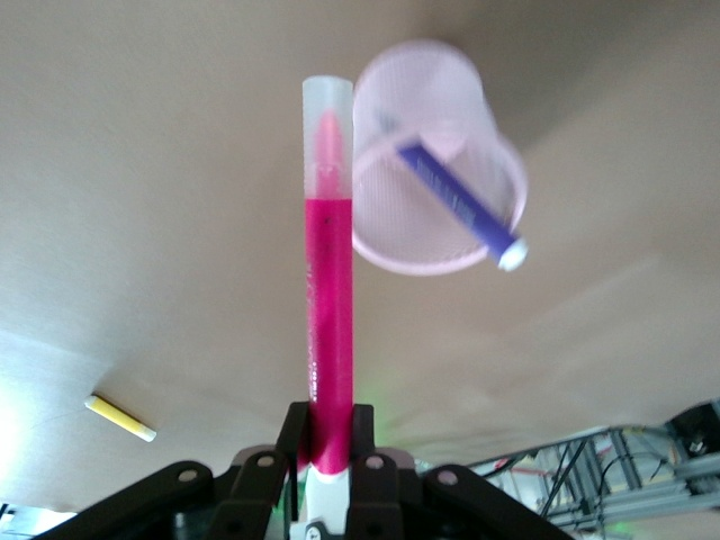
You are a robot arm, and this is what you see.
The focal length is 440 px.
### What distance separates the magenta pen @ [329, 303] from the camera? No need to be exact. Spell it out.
One hundred thirty-five millimetres

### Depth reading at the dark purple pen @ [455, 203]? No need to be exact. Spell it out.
One hundred ninety-three millimetres

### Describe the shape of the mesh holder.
It is a round cylinder with an open end.

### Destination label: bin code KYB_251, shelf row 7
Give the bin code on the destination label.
KYB_251

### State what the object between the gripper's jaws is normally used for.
It is normally used for writing, drawing or colouring.

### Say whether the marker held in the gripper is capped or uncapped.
capped

